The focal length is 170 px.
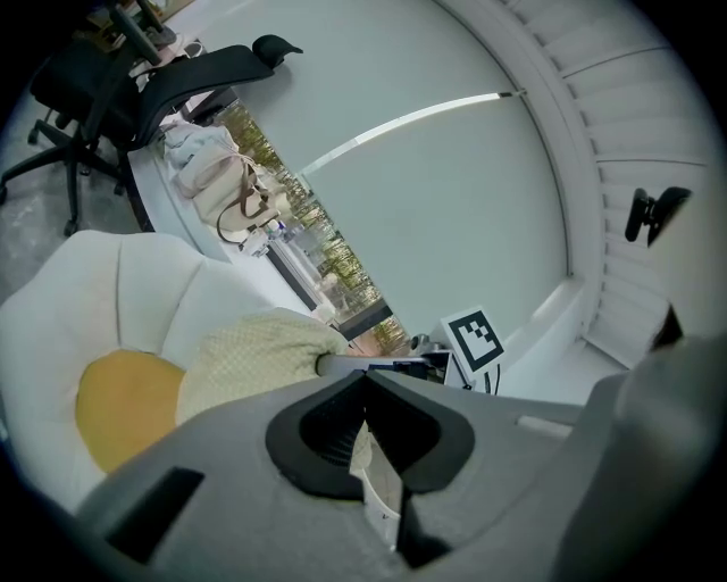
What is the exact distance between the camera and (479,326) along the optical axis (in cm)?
15.8

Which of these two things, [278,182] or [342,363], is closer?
[342,363]

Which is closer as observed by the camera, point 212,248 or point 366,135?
point 212,248

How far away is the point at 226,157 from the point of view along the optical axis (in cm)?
44.1

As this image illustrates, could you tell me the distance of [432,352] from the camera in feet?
0.50

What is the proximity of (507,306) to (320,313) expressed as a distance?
4.433 feet

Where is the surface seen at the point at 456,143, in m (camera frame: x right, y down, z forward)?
(0.499, -0.776, 0.709)

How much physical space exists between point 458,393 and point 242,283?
0.64 m

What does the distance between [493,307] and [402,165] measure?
1.12m

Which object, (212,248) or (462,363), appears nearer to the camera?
(462,363)

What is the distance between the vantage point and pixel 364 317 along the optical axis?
1.02 m

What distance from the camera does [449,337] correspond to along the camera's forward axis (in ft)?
0.49

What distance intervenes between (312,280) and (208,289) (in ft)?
2.90

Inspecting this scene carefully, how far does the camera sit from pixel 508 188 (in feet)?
2.68

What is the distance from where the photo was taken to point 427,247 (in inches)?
34.22

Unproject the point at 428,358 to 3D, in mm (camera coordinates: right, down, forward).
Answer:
(64, 72, 157)

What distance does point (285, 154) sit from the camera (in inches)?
25.21

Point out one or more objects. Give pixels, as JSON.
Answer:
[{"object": "cloth", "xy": [256, 354]}]
